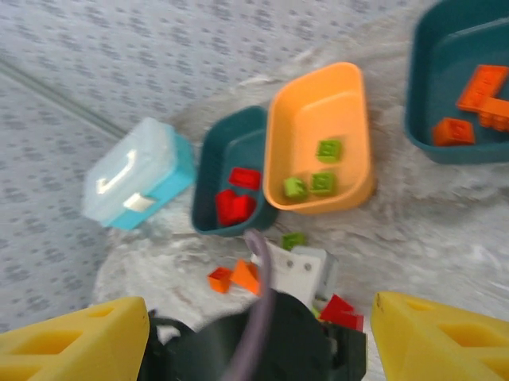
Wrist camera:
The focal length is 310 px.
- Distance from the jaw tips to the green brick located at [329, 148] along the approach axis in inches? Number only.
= 16.2
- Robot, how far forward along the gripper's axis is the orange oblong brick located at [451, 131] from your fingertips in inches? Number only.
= 12.7
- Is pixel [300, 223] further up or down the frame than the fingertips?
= Up.
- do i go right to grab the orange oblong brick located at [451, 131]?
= Yes.
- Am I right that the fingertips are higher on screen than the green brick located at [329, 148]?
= No.
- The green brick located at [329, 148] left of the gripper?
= No.
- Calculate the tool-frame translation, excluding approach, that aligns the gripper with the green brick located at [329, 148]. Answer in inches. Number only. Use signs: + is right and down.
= [4.7, 3.1]
